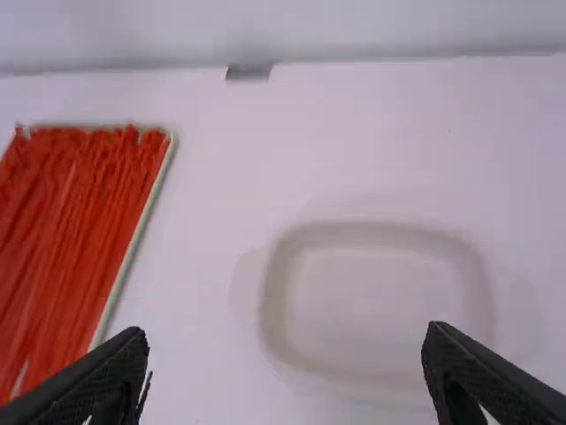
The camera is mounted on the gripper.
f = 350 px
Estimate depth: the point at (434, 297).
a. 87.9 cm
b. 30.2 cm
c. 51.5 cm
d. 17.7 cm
b
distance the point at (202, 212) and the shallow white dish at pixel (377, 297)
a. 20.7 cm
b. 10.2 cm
a
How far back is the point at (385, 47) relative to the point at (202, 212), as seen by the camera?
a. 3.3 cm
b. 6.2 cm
b
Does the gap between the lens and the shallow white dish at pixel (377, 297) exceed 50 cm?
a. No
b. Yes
a
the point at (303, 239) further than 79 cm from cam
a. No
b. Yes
a
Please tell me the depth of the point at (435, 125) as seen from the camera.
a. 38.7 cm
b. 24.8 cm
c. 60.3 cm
a
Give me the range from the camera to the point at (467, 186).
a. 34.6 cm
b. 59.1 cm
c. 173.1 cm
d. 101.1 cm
a
